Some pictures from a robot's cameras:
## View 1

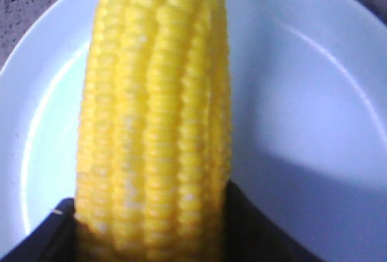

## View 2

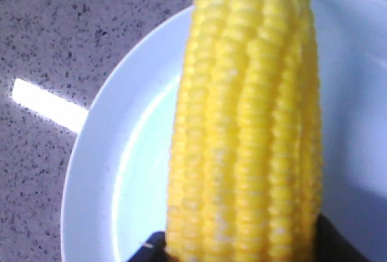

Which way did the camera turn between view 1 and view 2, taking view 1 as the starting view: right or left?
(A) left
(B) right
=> A
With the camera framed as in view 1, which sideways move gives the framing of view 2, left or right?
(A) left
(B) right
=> A
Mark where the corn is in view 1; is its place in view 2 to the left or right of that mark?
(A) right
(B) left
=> A
